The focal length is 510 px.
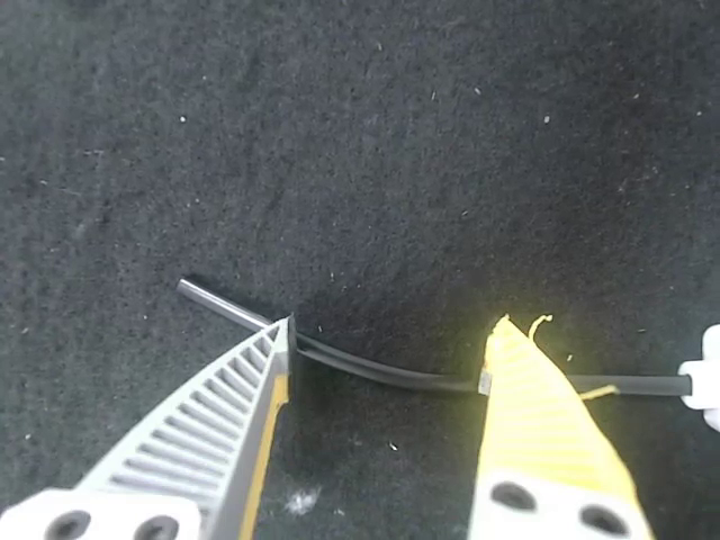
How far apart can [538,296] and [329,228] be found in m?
0.057

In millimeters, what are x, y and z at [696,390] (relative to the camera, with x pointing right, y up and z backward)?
(88, -32, -128)

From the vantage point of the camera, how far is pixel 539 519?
7.1 centimetres

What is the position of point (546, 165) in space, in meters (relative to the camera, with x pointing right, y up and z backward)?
(0.052, 0.025, -0.134)

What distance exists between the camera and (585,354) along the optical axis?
5.29 inches

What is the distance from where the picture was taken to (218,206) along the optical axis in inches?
5.10

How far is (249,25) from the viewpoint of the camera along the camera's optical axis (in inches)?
5.10

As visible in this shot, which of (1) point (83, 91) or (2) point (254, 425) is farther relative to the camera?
(1) point (83, 91)

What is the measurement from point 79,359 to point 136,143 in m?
0.056

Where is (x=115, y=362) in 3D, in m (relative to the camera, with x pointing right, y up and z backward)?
(-0.058, -0.025, -0.129)

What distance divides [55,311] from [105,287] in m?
0.014

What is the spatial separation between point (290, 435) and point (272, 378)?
36 millimetres

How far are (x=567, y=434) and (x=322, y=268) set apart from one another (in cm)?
6.7

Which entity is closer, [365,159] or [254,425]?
[254,425]

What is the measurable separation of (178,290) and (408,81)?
7.9 centimetres

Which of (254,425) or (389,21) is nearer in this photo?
(254,425)

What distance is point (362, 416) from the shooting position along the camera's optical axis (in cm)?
13.2

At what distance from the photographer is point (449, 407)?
133 millimetres

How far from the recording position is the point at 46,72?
0.420 feet

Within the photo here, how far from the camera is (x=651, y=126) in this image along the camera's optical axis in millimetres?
135

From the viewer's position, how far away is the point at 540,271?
0.134 m
